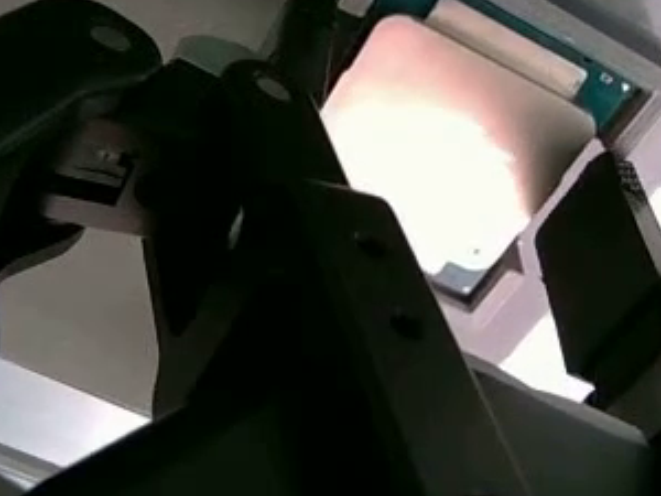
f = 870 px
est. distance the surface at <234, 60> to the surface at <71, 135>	0.027 m
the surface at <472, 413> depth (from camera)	0.076 m
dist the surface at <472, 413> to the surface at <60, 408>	0.170 m
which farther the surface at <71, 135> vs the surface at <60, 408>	the surface at <60, 408>
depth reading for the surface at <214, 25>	0.153 m
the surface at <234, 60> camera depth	0.121 m
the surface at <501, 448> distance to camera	0.074 m
